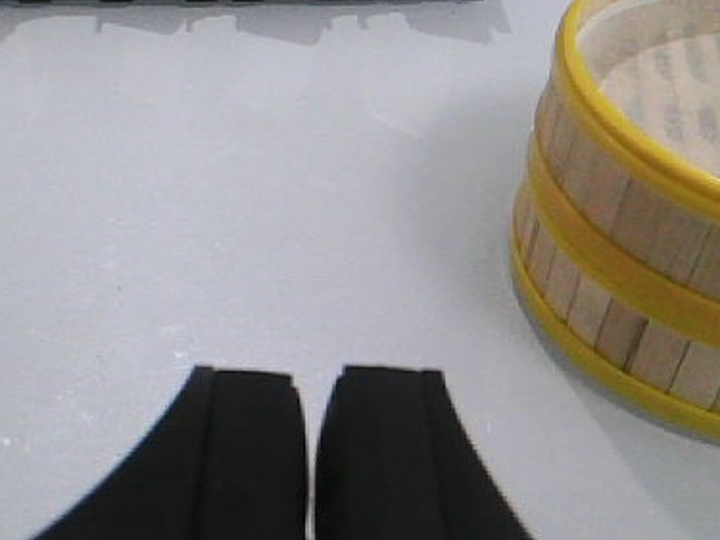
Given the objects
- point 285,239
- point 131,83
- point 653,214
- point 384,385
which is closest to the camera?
point 384,385

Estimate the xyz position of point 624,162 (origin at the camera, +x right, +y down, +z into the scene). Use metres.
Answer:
(0.103, -0.042, 0.371)

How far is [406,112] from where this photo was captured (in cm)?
58.4

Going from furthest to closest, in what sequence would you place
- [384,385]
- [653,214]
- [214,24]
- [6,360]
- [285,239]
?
[214,24] > [285,239] > [6,360] > [653,214] > [384,385]

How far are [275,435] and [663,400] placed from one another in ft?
1.158

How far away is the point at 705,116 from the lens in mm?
435

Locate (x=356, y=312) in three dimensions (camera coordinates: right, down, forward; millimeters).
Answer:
(-2, 21, 466)

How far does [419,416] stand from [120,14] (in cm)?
60.4

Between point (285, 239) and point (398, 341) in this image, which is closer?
point (398, 341)

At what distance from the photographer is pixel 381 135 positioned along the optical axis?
1.863 ft

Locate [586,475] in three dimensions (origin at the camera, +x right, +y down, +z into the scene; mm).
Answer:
(96, 87, 411)

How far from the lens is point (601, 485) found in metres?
0.409

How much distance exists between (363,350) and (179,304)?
93 millimetres

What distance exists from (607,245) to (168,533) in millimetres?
342

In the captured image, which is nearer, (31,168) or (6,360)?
(6,360)

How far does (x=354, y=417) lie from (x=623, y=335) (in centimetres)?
33.4

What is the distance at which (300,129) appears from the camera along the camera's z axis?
1.859 ft

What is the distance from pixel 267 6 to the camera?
2.175 feet

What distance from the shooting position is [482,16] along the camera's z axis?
0.667m

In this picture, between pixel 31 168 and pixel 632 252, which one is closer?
pixel 632 252

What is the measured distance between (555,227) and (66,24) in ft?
1.271

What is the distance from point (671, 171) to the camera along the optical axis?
1.170 ft

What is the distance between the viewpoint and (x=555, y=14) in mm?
673
